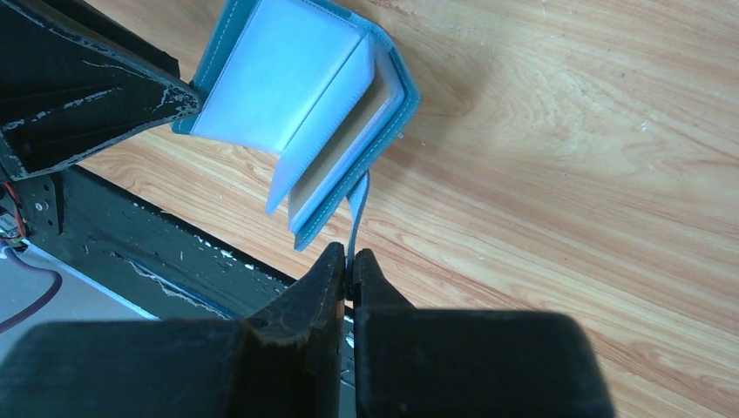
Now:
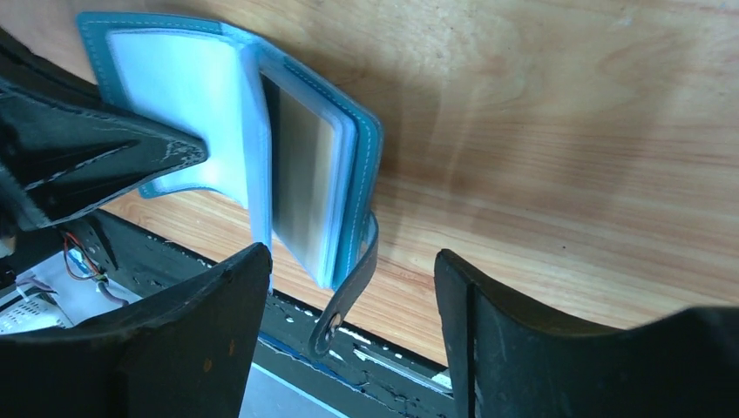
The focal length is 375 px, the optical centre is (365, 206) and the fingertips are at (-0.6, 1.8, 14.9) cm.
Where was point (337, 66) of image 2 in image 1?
[446, 102]
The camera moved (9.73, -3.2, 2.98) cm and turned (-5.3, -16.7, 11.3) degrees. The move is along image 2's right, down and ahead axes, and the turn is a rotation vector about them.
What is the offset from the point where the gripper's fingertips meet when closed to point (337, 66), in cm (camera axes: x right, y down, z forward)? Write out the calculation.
Same point in image 1: (446, 102)
Lens distortion: small
With the camera's turn undone = (446, 102) rotated by (5.3, 16.7, -11.3) degrees = (546, 22)
Disparity in x = 546 - 337 = 209 px
Pixels from centre = 546 - 365 = 181 px
Depth = (focal length · move right - pixels from centre · move ahead) / disparity = (375 · 9.73 - 181 · 2.98) / 209 = (3648.75 - 539.38) / 209 = 3109.37 / 209 = 14.9 cm
Right of the camera = (x - centre x) · depth / focal length = (337 - 365) · 14.9 / 375 = -1.1 cm
Down from the camera = (y - centre y) · depth / focal length = (66 - 206) · 14.9 / 375 = -5.6 cm
Offset = (right, down, depth) - fingertips = (-1.1, -5.6, 14.9) - (-0.6, 1.8, 14.9) = (-0.5, -7.4, 0.0) cm
Would closing now pinch that exact spot? no
